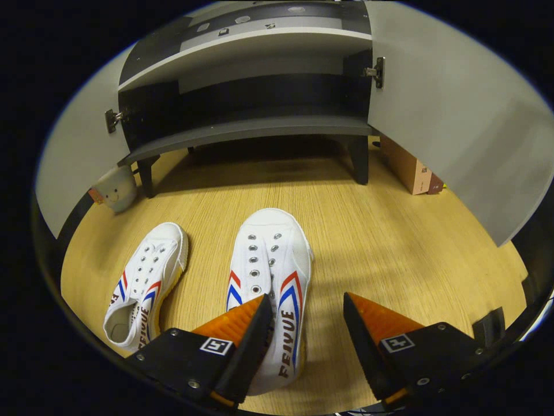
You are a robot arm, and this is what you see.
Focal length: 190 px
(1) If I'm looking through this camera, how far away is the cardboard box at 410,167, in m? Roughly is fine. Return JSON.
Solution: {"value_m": 0.28}
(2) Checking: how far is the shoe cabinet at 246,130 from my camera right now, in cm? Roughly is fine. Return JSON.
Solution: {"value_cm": 26}
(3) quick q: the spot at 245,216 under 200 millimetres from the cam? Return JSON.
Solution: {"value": false}
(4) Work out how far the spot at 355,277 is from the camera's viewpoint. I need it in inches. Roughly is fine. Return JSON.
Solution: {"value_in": 7}
